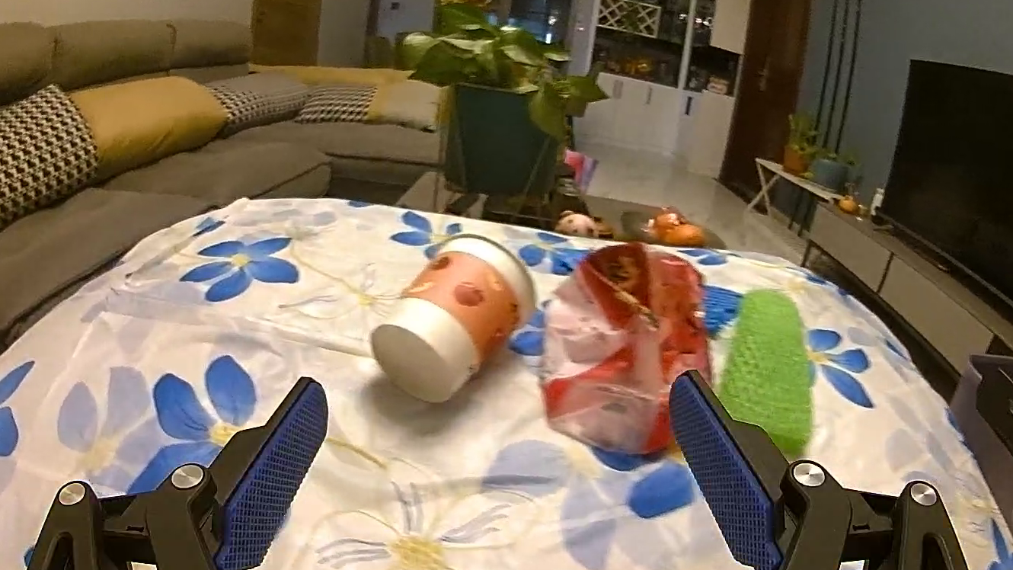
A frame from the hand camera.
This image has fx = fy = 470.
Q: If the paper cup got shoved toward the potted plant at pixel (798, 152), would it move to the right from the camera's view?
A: yes
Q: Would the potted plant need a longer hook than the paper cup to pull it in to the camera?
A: yes
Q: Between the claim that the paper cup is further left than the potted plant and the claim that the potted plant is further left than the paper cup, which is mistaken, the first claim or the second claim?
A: the second claim
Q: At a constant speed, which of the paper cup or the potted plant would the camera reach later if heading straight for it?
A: the potted plant
